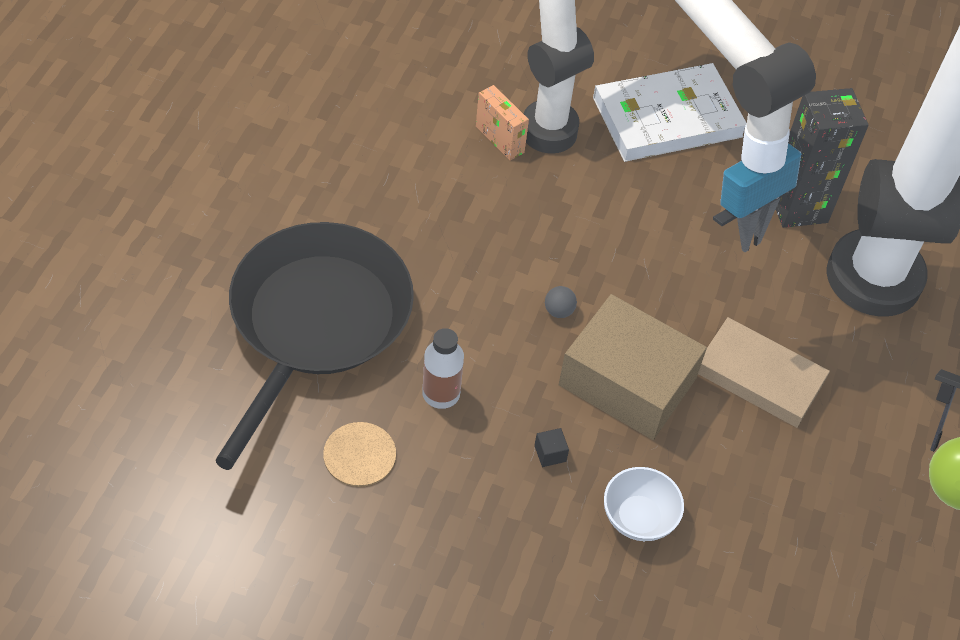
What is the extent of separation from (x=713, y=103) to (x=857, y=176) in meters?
0.237

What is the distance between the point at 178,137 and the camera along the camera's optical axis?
208.8 centimetres

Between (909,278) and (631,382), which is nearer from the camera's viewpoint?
(631,382)

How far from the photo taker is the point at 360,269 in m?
1.968

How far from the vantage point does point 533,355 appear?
191.0 cm

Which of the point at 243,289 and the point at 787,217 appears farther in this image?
the point at 787,217

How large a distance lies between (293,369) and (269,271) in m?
0.161

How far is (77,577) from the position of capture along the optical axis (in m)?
1.690

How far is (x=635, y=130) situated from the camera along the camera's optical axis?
211.6cm

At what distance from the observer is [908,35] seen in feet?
7.579

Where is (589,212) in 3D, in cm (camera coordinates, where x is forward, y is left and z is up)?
(205.7, -15.5, 15.3)

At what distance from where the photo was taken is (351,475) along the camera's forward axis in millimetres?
1786

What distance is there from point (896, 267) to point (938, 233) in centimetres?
9.7

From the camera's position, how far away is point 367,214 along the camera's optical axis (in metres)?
2.029

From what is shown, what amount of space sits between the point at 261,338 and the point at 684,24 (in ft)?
2.880

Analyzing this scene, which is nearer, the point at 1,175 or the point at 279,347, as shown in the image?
the point at 279,347

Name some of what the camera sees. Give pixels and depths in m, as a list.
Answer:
- coaster [359, 454]: 1.803 m
- bottle [443, 370]: 1.783 m

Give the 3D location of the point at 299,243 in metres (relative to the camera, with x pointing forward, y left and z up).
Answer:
(1.962, 0.244, 0.104)
